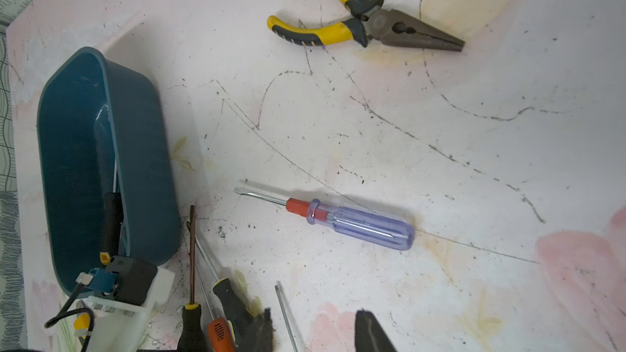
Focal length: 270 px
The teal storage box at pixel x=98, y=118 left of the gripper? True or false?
True
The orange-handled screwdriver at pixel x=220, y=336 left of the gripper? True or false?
True
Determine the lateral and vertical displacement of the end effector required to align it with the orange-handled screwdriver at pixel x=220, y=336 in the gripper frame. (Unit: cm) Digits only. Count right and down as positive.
(-9.3, 16.8)
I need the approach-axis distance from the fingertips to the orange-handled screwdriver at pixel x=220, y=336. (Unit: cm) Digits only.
11.0
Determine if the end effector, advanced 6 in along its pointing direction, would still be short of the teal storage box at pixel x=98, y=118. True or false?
True
